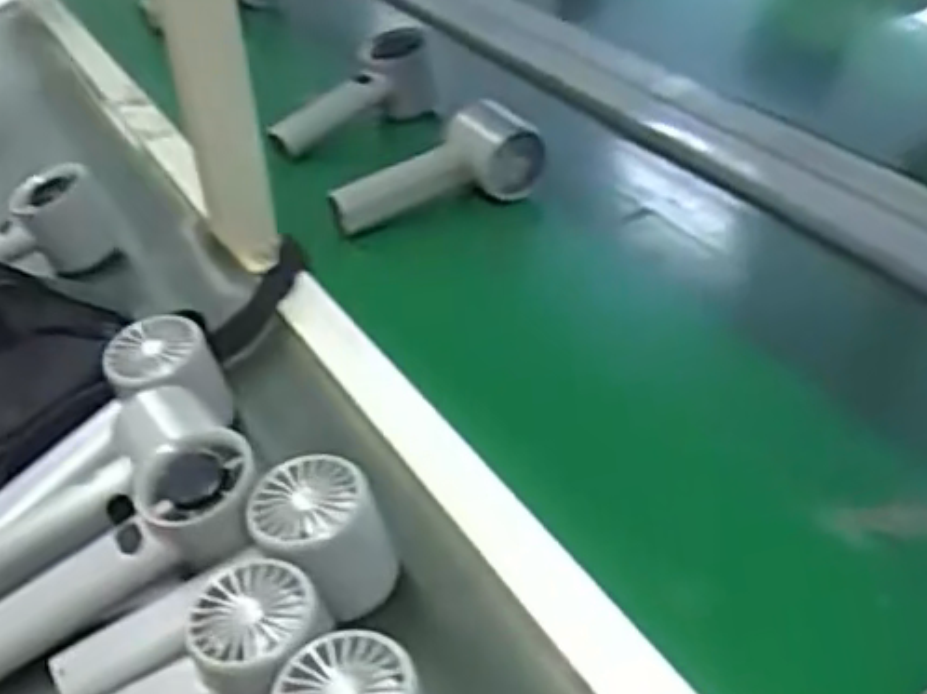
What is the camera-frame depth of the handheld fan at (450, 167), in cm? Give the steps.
Opposite edges: (329, 194), (546, 149)
True size across the view ≈ 15.8 cm
Size in pixels = √((546 − 329)² + (194 − 149)²) = 222 px
Focal length ≈ 1040 px
Distance from the camera = focal length × true size / size in pixels = 1040 × 15.8 / 222 = 74.0 cm
